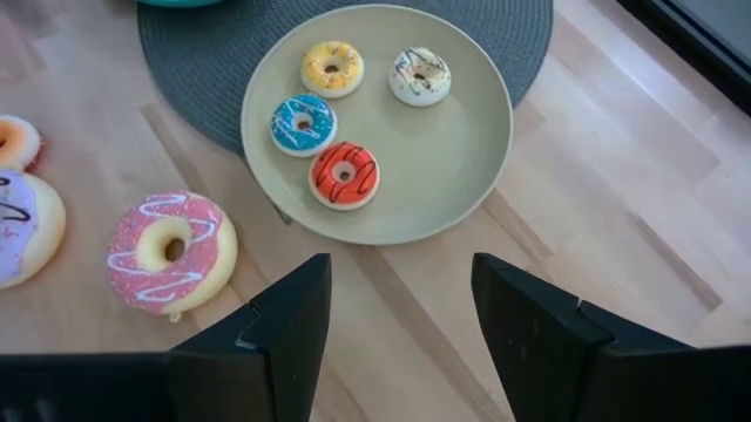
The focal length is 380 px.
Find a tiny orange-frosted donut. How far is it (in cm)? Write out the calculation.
Position in the image: (345, 176)
Edge pixels: (314, 192), (375, 161)
Span in the image = sqrt((375 - 314)**2 + (192 - 161)**2) = 68 px
True span ~ 4.8 cm
Distance from the camera = focal length * true span / span in the image = 380 * 4.8 / 68 = 26.8 cm
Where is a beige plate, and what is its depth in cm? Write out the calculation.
Position in the image: (439, 145)
Edge pixels: (242, 124), (511, 124)
Span in the image = 511 - 242 = 269 px
True span ~ 19.9 cm
Distance from the camera = focal length * true span / span in the image = 380 * 19.9 / 269 = 28.1 cm
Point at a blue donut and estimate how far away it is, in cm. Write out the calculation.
Position in the image: (300, 140)
Edge pixels: (271, 125), (336, 125)
Span in the image = 336 - 271 = 65 px
True span ~ 4.8 cm
Distance from the camera = focal length * true span / span in the image = 380 * 4.8 / 65 = 28.1 cm
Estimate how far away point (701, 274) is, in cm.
27.3
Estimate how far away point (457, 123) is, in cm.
30.0
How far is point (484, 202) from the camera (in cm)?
28.9
